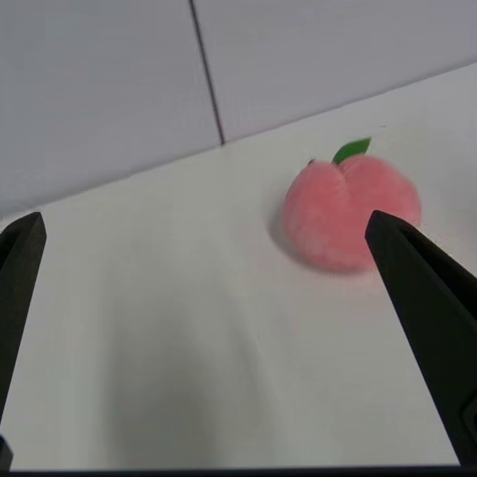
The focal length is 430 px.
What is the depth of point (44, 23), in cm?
49.8
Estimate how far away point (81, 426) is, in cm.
37.6
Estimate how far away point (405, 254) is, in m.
0.102
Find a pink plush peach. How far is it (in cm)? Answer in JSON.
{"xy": [336, 193], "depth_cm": 38.1}
